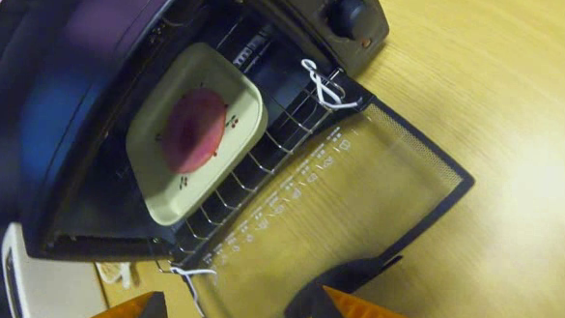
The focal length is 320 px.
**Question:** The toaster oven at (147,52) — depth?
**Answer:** Estimated at 142 mm.

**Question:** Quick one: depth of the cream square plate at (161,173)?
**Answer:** The depth is 289 mm.

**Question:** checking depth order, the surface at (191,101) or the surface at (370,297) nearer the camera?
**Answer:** Going with the surface at (370,297).

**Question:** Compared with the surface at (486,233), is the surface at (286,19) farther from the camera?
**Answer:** No.

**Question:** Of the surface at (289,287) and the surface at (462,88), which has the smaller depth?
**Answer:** The surface at (462,88) is nearer.

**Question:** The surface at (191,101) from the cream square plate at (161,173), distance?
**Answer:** Best guess: 86 mm.

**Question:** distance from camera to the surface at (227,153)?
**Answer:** The depth is 246 mm.

